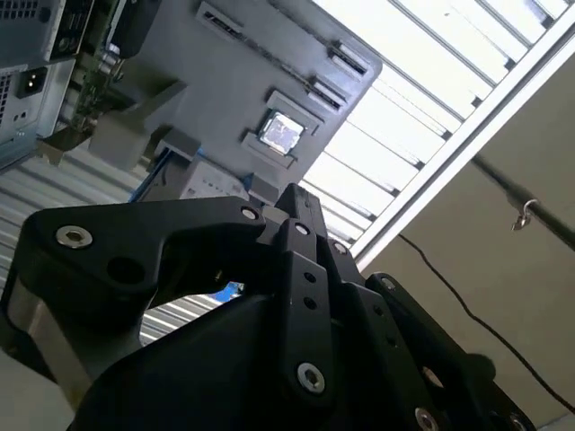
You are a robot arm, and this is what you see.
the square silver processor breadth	1.3 in
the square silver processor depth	13.4 in
